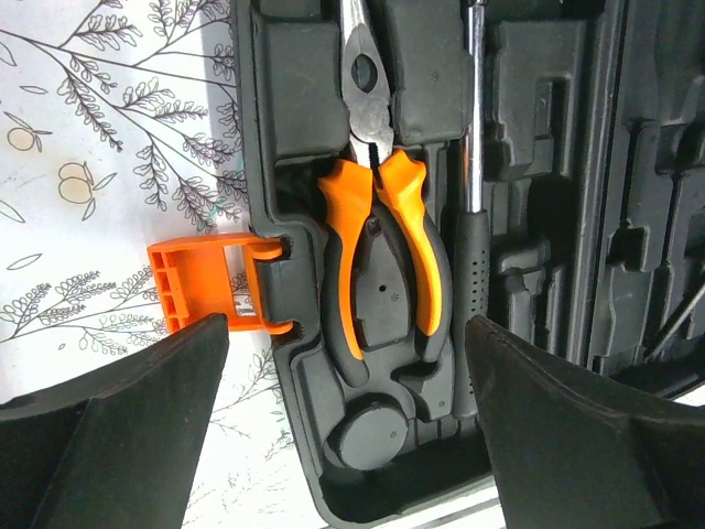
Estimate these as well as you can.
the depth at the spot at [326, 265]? roughly 15.7 cm
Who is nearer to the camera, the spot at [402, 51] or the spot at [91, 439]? the spot at [91, 439]
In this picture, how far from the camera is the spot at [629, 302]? roughly 24.6 cm
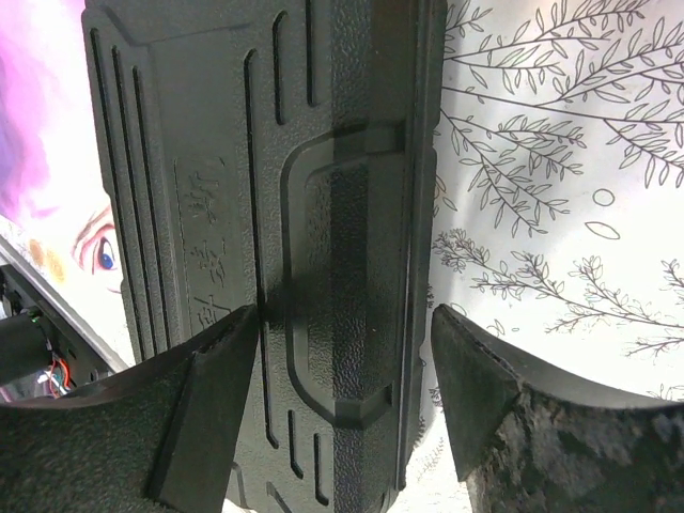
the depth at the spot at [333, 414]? roughly 14.3 cm
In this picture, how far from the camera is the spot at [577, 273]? roughly 15.1 cm
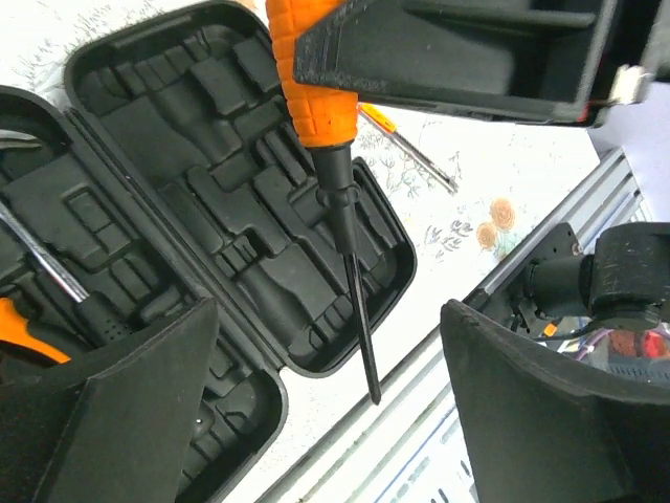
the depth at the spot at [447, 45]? roughly 12.0 cm
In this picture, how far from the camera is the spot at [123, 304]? roughly 24.5 cm
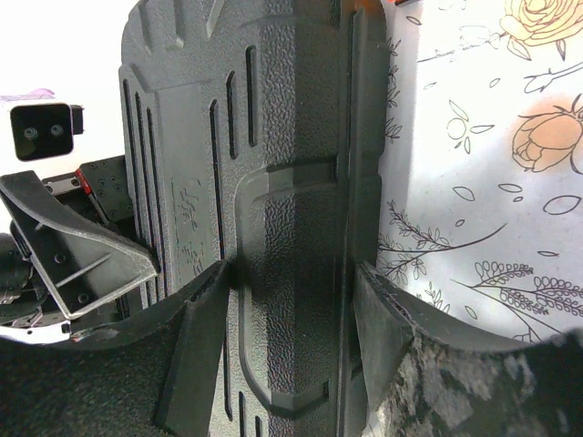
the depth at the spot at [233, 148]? roughly 13.2 cm
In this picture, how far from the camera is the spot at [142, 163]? roughly 21.9 cm
